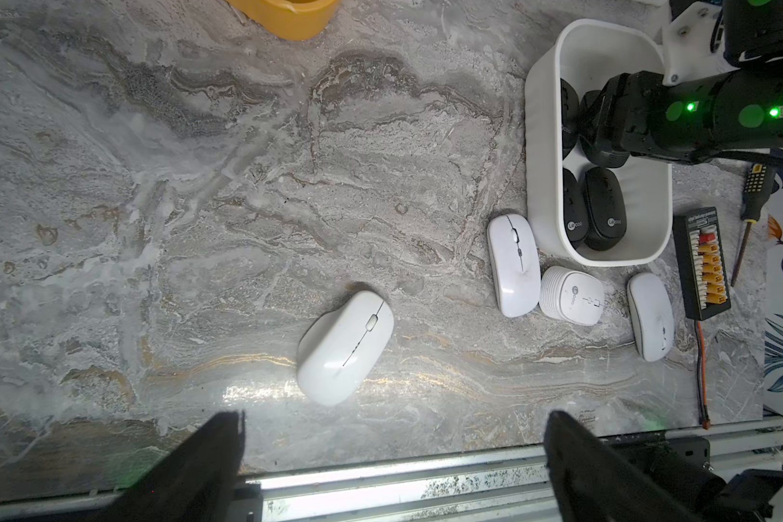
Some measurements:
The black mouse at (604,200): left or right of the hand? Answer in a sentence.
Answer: The answer is right.
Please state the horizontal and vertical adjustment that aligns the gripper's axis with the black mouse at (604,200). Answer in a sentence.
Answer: Move the gripper 0.258 m to the right and 0.040 m down.
